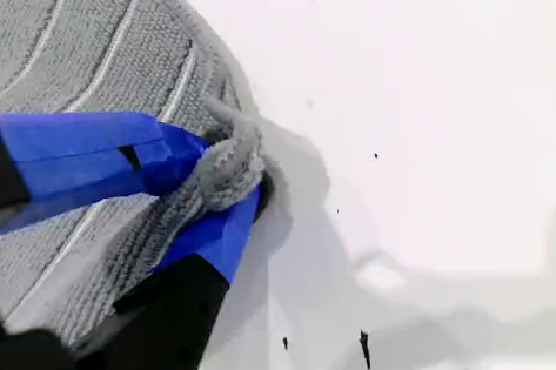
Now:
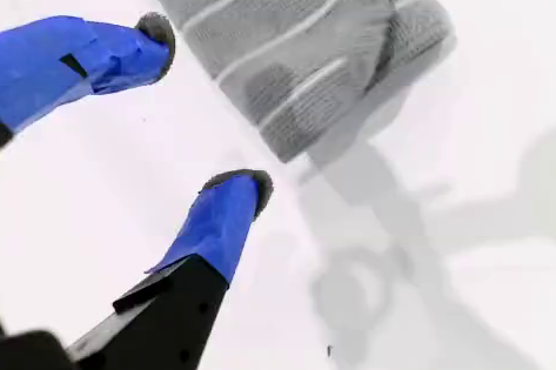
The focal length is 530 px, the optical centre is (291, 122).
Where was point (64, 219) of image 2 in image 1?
out of view
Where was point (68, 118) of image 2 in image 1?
out of view
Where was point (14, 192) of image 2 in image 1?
out of view
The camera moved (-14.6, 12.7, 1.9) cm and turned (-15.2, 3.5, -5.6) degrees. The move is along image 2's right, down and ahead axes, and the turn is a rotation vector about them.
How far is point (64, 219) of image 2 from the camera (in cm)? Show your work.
Same point in image 1: out of view, so can't triangulate
Estimated depth ≈ 29.6 cm
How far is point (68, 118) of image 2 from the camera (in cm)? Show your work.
Same point in image 1: out of view, so can't triangulate
Estimated depth ≈ 28.4 cm
